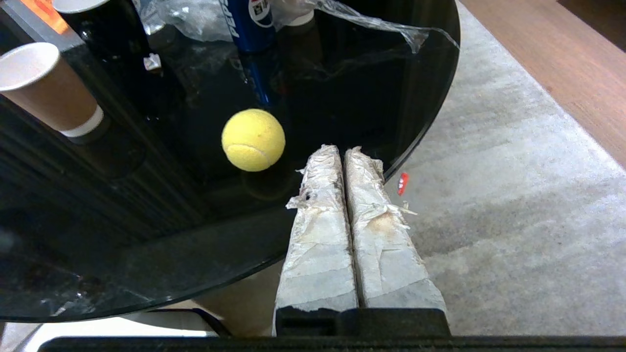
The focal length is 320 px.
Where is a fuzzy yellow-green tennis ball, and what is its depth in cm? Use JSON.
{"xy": [253, 133], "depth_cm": 30.2}
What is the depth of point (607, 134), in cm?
81.9
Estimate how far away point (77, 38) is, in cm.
52.5
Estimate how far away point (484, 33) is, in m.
1.07
